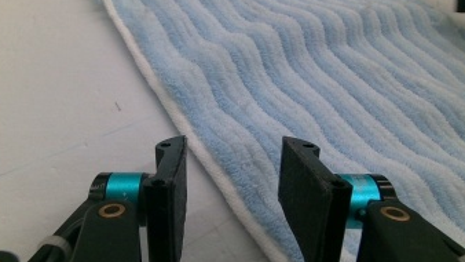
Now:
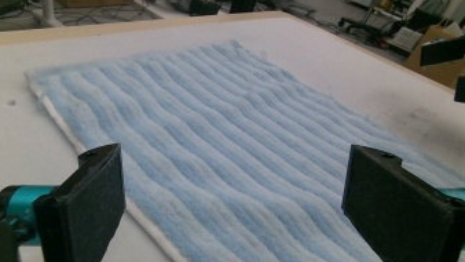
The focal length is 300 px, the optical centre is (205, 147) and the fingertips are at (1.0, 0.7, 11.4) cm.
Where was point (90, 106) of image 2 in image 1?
[157, 18]
